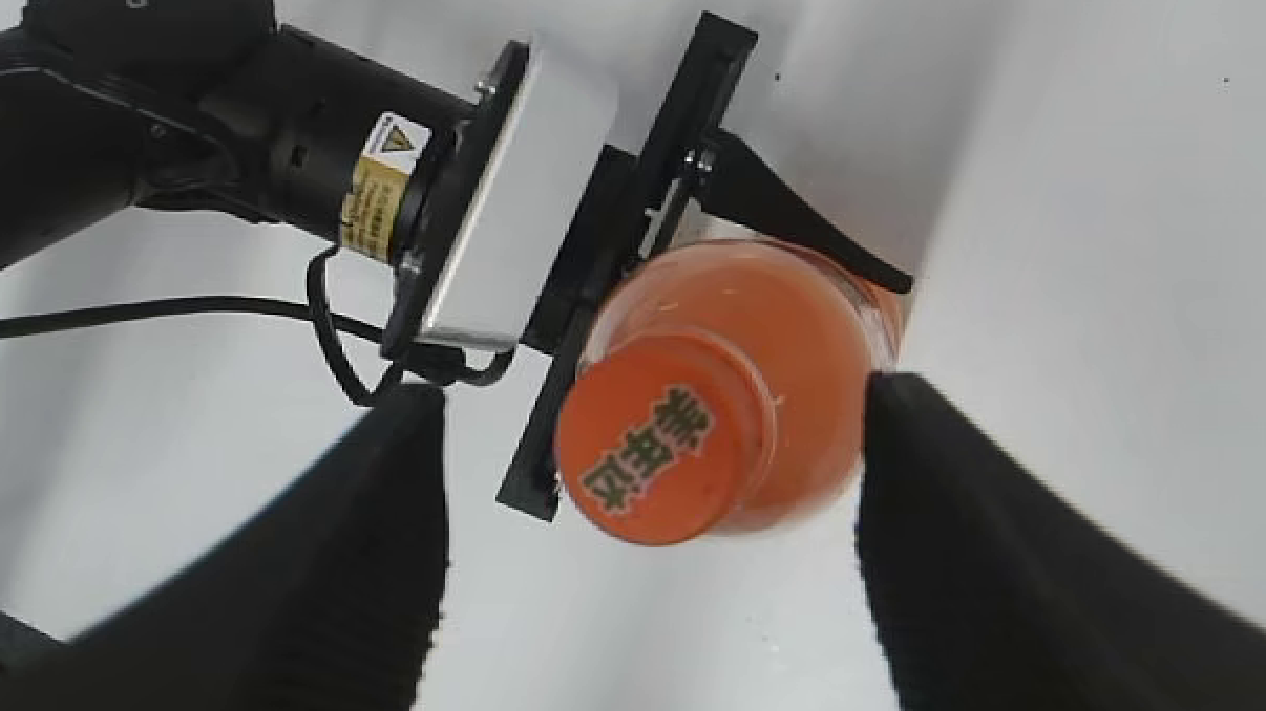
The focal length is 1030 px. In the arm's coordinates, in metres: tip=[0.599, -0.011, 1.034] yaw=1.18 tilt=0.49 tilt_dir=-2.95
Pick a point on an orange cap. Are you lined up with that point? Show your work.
Orange cap: at (658, 445)
Where the gripper would land: (757, 374)
Error right in the image ≈ -0.015 m
Error up in the image ≈ -0.011 m
Image right, in the arm's axes = (cos(yaw), sin(yaw)) = (cos(1.18), sin(1.18)) = (0.381, 0.925)
Image up, in the arm's axes = (-sin(yaw), cos(yaw)) = (-0.925, 0.381)
Move = error right · image right + error up · image up = -0.015 · (0.381, 0.925) + (-0.011) · (-0.925, 0.381) = (0.004, -0.018) m
Target = tip + move = (0.599, -0.011) + (0.004, -0.018) = (0.603, -0.029) m
Distance to move = √(0.004² + (-0.018)²) = 0.018 m
Lined up (within 0.02 m)? 0.018 < 0.02, so yes
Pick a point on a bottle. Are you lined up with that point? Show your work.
Bottle: at (710, 416)
Where the gripper would land: (757, 374)
Error right in the image ≈ -0.006 m
Error up in the image ≈ -0.006 m
Image right, in the arm's axes = (cos(yaw), sin(yaw)) = (cos(1.18), sin(1.18)) = (0.381, 0.925)
Image up, in the arm's axes = (-sin(yaw), cos(yaw)) = (-0.925, 0.381)
Move = error right · image right + error up · image up = -0.006 · (0.381, 0.925) + (-0.006) · (-0.925, 0.381) = (0.003, -0.008) m
Target = tip + move = (0.599, -0.011) + (0.003, -0.008) = (0.602, -0.019) m
Distance to move = √(0.003² + (-0.008)²) = 0.009 m
Lined up (within 0.02 m)? 0.009 < 0.02, so yes
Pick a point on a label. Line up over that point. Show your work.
Label: at (397, 141)
Where the gripper would land: (757, 374)
Error right in the image ≈ -0.145 m
Error up in the image ≈ 0.055 m
Image right, in the arm's axes = (cos(yaw), sin(yaw)) = (cos(1.18), sin(1.18)) = (0.381, 0.925)
Image up, in the arm's axes = (-sin(yaw), cos(yaw)) = (-0.925, 0.381)
Move = error right · image right + error up · image up = -0.145 · (0.381, 0.925) + 0.055 · (-0.925, 0.381) = (-0.106, -0.113) m
Target = tip + move = (0.599, -0.011) + (-0.106, -0.113) = (0.493, -0.124) m
Distance to move = √((-0.106)² + (-0.113)²) = 0.155 m
Lined up before the move (within 0.02 m)? 0.155 ≥ 0.02, so no
